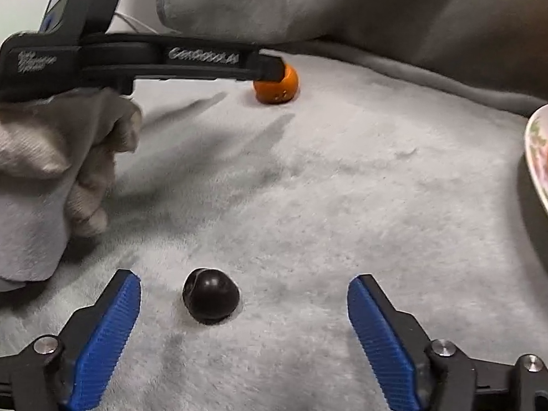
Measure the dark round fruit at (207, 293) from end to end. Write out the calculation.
True size ≈ 2.6 cm
Opposite edges: (189, 275), (229, 315)
Apparent size = √((229 - 189)² + (315 - 275)²) = 57 px
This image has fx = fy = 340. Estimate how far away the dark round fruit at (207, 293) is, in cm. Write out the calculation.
Distance from the camera = focal length · true size / apparent size = 340 · 2.6 / 57 = 15.5 cm
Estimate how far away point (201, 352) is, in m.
0.14
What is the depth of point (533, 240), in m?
0.14
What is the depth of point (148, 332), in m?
0.15
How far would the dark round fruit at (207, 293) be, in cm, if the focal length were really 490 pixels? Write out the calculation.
Distance from the camera = focal length · true size / apparent size = 490 · 2.6 / 57 = 22.4 cm
